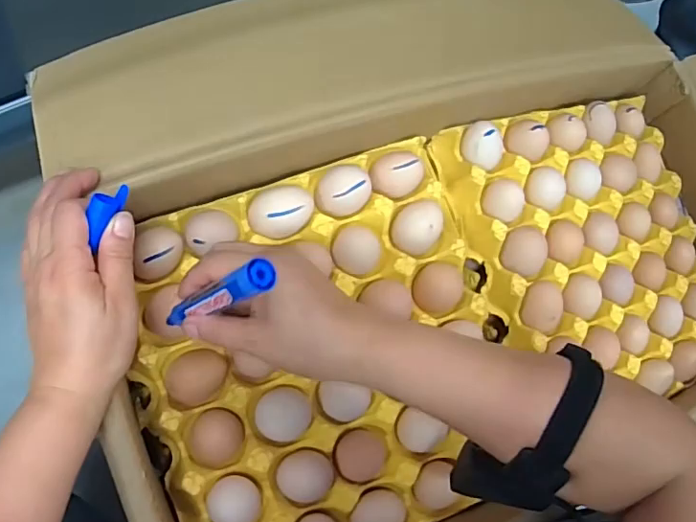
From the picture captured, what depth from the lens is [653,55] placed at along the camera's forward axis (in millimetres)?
556

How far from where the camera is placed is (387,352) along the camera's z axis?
0.33 meters

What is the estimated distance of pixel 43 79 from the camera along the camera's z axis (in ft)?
1.34

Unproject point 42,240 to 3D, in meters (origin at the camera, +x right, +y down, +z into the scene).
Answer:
(-0.174, -0.014, 0.306)

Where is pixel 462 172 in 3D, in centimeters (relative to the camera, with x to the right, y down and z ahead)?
(10.5, -7.9, 52.4)

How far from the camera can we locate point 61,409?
0.28 meters

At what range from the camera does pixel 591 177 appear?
0.55 m

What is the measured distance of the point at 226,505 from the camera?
15.36 inches

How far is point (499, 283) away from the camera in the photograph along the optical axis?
50.5cm

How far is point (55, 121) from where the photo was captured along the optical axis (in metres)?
0.38

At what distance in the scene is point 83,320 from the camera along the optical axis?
0.29 m
